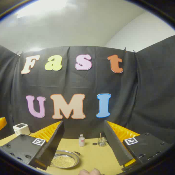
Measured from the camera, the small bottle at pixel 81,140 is 0.603 m away.
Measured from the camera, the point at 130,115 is 0.863 m away.
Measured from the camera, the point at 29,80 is 0.722 m away.
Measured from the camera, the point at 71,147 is 0.573 m away.
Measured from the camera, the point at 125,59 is 0.953 m away.
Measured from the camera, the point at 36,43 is 1.589 m away.
